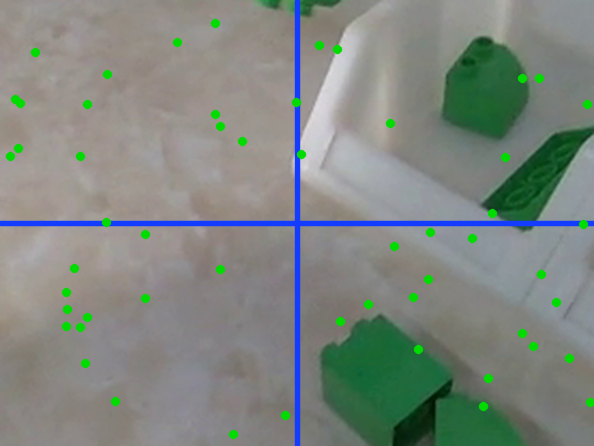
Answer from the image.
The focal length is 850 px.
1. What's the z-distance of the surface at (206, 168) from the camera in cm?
42.8 centimetres
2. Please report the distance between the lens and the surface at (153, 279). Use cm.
38.4 centimetres
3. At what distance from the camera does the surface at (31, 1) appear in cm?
53.5 centimetres
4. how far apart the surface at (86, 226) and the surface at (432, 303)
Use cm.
16.9 centimetres
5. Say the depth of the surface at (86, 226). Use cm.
40.9 centimetres
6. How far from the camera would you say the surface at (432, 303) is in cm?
36.5 centimetres
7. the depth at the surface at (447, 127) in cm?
43.1 centimetres
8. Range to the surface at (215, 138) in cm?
44.1 centimetres
